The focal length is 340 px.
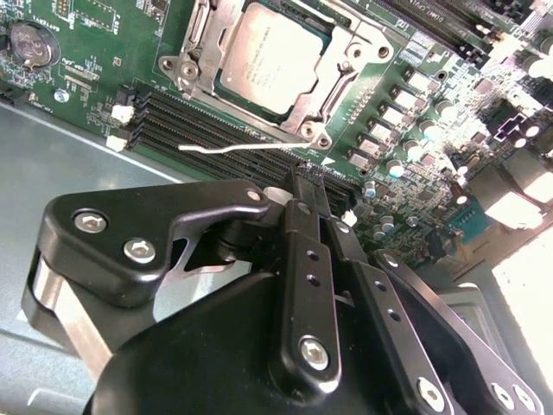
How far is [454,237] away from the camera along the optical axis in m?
0.221

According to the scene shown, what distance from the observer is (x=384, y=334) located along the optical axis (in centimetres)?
7.6

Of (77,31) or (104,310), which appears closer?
(104,310)

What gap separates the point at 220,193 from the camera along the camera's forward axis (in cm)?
10.5

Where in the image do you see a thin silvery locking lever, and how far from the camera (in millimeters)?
[232, 149], 203 millimeters

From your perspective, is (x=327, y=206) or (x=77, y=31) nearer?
(x=327, y=206)

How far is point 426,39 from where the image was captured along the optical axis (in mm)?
159

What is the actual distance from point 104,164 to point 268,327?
0.169 m

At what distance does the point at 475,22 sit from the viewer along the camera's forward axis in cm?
14.9

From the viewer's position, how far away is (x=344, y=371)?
7.0cm

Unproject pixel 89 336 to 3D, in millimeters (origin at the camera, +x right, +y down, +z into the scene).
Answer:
(-36, 25, 65)

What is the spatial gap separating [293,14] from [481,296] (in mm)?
180

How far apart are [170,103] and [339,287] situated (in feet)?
0.465

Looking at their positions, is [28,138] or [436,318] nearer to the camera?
[436,318]

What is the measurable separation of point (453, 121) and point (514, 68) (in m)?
0.035

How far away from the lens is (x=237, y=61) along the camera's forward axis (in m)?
0.166

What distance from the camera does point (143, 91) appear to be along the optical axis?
0.187m

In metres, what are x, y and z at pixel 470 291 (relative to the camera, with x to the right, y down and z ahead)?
(0.113, 0.050, 0.196)

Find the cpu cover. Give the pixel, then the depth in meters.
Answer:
(350, 51), 0.160 meters
